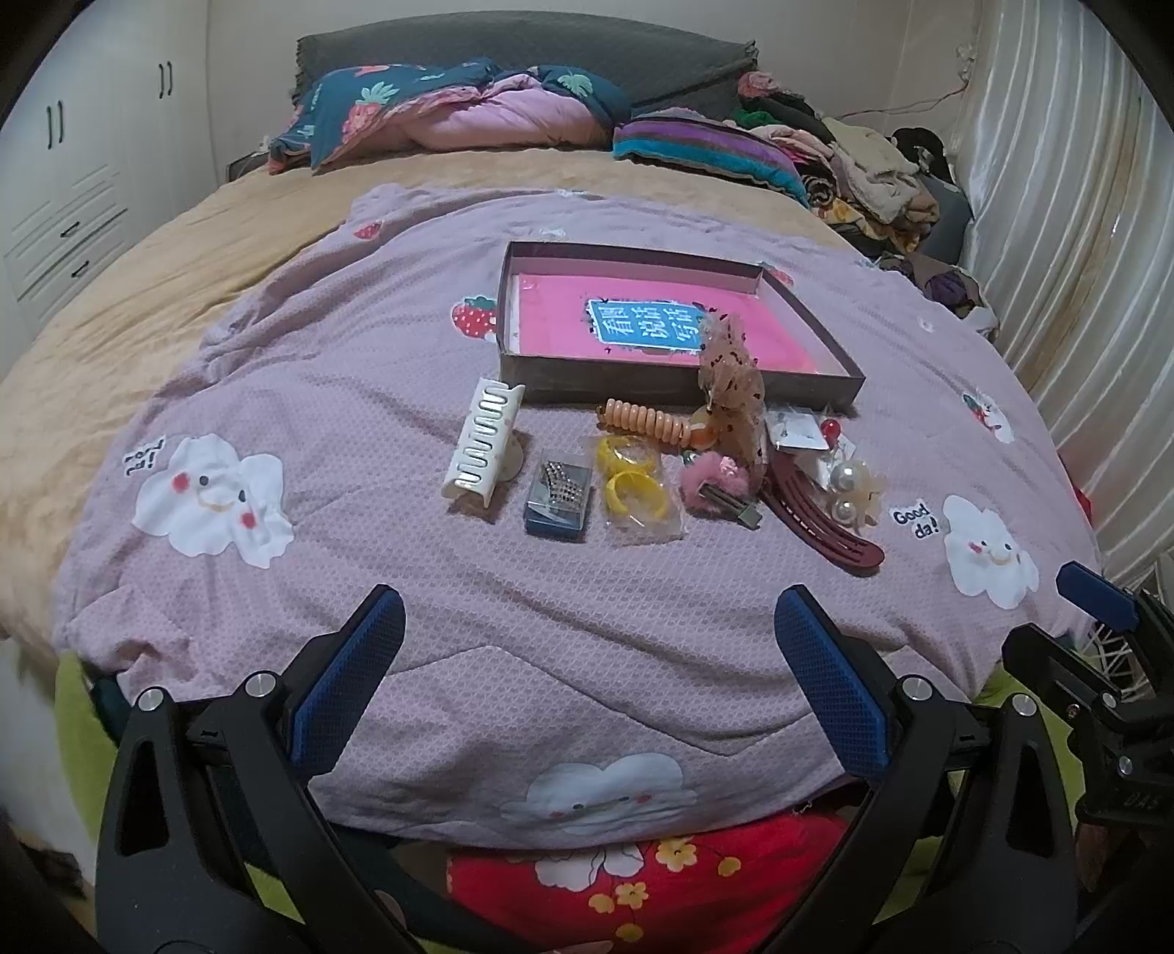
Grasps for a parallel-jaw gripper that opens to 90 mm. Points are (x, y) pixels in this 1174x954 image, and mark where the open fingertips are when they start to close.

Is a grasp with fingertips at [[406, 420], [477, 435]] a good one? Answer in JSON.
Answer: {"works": false, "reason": "finger_hits_object"}

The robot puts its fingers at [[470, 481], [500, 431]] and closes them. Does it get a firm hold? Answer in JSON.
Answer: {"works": false, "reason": "too_narrow"}

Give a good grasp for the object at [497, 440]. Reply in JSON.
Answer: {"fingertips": [[448, 446], [525, 464]]}

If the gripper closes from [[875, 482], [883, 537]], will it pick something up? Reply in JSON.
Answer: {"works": false, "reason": "slips"}

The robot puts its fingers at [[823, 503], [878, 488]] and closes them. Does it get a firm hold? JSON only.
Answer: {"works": true}

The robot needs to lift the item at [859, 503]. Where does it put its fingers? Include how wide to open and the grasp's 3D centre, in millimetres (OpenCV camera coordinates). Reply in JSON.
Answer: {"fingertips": [[842, 456], [858, 530]], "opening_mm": 68, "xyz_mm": [188, 16, 283]}

